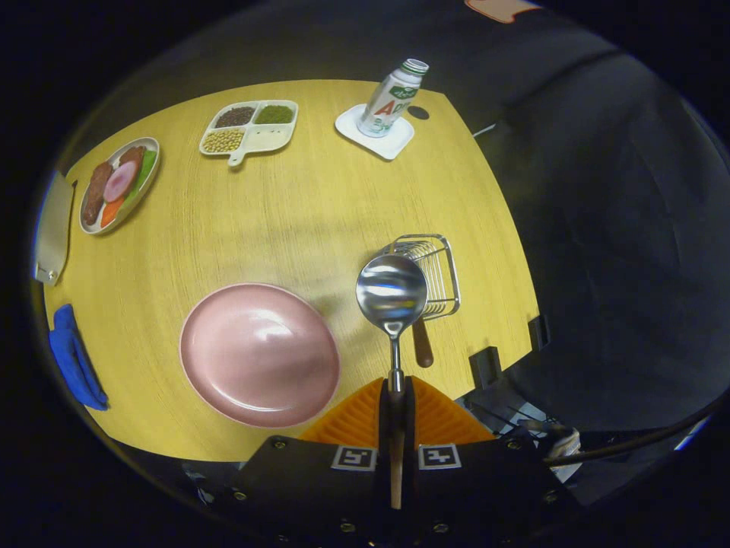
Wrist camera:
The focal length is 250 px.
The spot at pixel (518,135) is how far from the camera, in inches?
It's 22.7 in away.
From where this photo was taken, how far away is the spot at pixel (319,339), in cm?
About 29.9 cm.
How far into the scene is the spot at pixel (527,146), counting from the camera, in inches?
About 22.4 in from the camera.
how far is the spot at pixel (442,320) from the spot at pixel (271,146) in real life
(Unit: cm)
About 42.3 cm apart.
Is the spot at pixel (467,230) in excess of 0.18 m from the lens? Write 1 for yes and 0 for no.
1
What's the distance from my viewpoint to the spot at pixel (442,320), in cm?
Roughly 37.3 cm from the viewpoint.
